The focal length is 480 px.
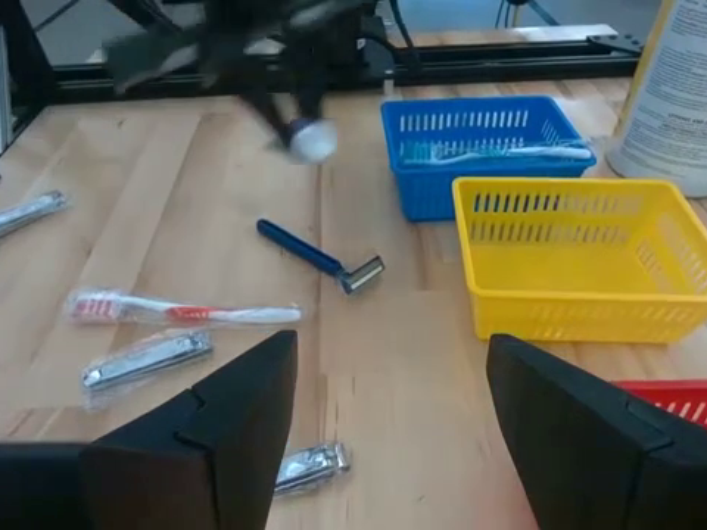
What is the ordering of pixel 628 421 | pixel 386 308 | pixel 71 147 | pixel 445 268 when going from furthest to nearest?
pixel 71 147 > pixel 445 268 > pixel 386 308 > pixel 628 421

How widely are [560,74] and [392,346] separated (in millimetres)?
461

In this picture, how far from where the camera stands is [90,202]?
16.93 inches

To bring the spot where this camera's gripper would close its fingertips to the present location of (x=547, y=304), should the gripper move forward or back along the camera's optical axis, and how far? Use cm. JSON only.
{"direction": "forward", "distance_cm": 15.7}

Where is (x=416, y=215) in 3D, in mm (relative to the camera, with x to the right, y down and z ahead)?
(51, -40, 389)

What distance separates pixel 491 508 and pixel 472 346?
3.87 inches

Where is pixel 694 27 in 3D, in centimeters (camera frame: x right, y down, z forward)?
(24.2, -16.9, 33.6)

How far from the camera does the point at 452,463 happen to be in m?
0.251

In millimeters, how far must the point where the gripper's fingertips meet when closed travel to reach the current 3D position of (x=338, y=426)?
176

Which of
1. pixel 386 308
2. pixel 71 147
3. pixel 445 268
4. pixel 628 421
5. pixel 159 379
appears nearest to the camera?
pixel 628 421

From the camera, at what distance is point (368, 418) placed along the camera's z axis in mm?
271

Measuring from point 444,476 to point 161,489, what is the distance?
22.7 cm

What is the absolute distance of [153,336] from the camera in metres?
0.318

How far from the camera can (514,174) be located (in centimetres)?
35.7

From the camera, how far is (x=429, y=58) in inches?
23.93

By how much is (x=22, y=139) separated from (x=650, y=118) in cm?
61.9

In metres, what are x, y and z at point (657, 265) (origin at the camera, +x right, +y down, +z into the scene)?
(0.211, 0.001, 0.328)

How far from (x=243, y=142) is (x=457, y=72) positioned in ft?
0.901

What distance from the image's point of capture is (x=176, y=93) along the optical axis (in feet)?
1.909

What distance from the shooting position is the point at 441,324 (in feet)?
1.042

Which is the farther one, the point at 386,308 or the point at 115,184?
the point at 115,184

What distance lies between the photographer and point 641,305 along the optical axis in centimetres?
26.0

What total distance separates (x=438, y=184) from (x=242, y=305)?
0.172 metres

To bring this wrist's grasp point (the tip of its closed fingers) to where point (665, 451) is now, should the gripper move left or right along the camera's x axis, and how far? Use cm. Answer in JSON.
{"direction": "right", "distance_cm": 2.6}

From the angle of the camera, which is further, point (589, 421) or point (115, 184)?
point (115, 184)

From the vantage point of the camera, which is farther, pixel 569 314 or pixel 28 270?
pixel 28 270

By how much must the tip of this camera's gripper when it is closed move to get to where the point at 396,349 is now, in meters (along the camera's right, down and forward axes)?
(0.016, 0.034, 0.195)
